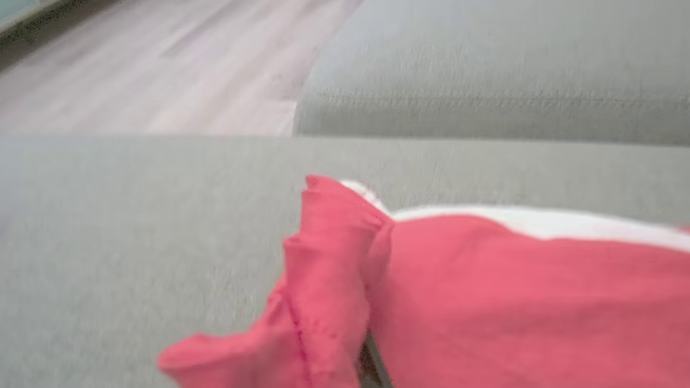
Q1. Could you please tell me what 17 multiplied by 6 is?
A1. 17 multiplied by 6 is 102.

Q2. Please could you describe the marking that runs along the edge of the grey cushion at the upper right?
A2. A line of stitching runs along the edge of the cushion.

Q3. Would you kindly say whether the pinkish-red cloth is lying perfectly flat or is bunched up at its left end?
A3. Bunched up at its left end

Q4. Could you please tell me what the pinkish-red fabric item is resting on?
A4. The pinkish-red fabric item is resting on a grey upholstered surface.

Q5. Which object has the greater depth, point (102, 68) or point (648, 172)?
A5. point (102, 68)

